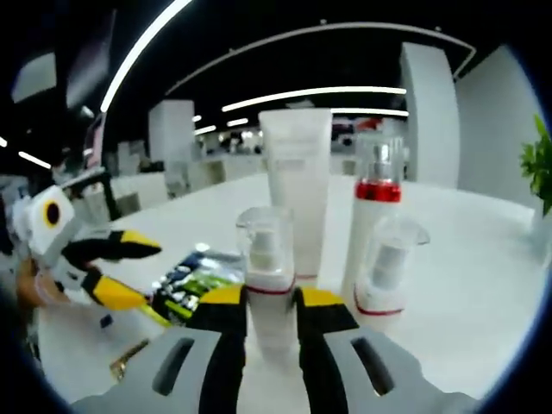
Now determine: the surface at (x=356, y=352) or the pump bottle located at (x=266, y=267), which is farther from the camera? Farther: the pump bottle located at (x=266, y=267)
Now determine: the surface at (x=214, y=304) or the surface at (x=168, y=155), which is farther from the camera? Farther: the surface at (x=168, y=155)
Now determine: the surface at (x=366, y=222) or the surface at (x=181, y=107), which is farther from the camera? Farther: the surface at (x=181, y=107)
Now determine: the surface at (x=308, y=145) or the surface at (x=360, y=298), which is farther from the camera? Farther: the surface at (x=308, y=145)
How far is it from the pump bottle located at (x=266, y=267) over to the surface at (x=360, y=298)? Looks like 5.1 centimeters.
